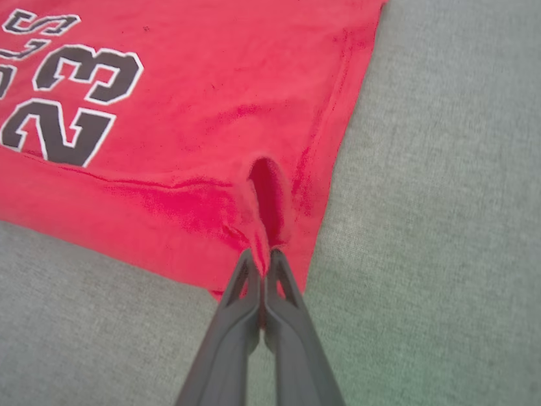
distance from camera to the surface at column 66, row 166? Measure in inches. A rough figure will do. roughly 7 inches
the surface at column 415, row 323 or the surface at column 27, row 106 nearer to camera the surface at column 415, row 323
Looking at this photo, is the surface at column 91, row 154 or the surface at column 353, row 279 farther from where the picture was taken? the surface at column 91, row 154
